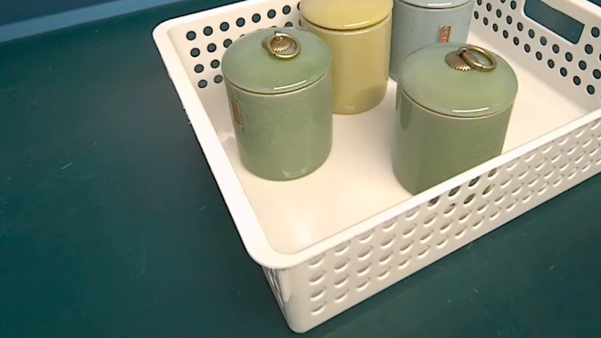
the green canister seen at column 277, row 64 est. width: 6.9 centimeters
further back: the green canister seen at column 277, row 64 or the yellow canister seen at column 343, row 8: the yellow canister
longest side of the green canister seen at column 277, row 64: 10.3 centimeters
the white basket depth (from camera): 25.0 centimeters
